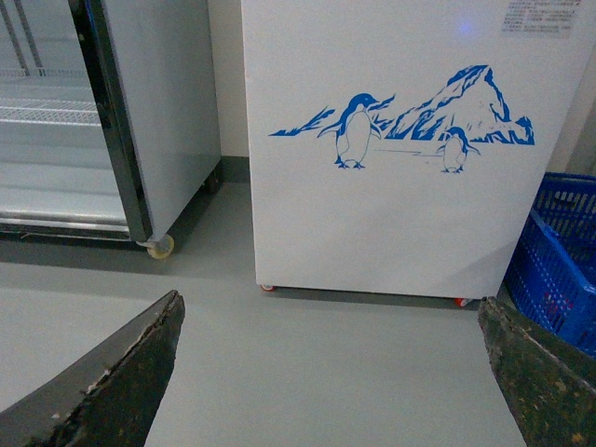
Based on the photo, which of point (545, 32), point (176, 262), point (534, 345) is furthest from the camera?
point (176, 262)

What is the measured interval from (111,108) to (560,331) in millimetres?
896

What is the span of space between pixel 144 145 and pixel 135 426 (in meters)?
0.763

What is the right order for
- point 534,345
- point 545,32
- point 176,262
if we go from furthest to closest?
point 176,262, point 545,32, point 534,345

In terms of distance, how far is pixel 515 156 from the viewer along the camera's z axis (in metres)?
0.614

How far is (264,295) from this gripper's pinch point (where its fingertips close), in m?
0.754

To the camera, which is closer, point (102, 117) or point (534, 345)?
point (534, 345)

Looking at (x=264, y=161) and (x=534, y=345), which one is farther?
(x=264, y=161)

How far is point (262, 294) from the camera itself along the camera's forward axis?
2.766 feet

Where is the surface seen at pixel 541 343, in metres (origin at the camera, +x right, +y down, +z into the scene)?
(0.052, 0.024, 0.078)

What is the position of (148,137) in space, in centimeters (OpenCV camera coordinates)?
(-30.7, -18.9, 76.4)

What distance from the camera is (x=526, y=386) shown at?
0.266 ft

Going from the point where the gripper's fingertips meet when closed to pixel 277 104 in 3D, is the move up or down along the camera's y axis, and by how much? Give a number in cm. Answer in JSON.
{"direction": "up", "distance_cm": 22.6}

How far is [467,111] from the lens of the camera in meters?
0.582

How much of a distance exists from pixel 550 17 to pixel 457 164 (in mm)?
233

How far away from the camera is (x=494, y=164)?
623mm

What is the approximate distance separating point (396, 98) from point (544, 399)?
0.575m

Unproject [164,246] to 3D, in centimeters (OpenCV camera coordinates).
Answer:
(-33.0, 4.3, 92.0)

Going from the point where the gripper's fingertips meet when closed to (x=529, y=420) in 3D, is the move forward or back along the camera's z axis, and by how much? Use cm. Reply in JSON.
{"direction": "back", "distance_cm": 2.1}

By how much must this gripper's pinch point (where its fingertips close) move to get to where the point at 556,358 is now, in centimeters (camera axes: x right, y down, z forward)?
(4.3, 0.5, -2.8)

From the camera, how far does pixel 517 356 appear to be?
84 mm

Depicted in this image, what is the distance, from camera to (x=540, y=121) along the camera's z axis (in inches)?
22.84

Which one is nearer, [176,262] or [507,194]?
[507,194]

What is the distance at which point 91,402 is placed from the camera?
63 millimetres

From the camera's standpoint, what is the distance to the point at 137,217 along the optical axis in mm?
786

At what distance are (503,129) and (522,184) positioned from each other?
4.48 inches

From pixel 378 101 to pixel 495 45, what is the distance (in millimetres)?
185
